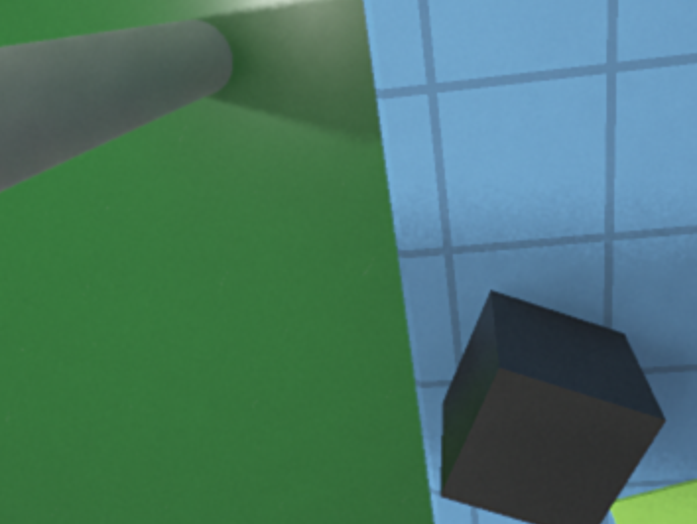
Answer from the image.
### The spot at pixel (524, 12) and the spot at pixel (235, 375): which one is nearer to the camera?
spot at pixel (524, 12)

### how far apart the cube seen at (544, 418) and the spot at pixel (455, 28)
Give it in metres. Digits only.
0.097

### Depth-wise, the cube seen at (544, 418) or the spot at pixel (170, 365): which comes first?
cube seen at (544, 418)

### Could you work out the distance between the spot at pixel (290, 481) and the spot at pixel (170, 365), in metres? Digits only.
0.288

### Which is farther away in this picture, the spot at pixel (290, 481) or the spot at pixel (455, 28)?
spot at pixel (290, 481)

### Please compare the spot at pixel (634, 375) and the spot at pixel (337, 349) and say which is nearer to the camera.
spot at pixel (634, 375)

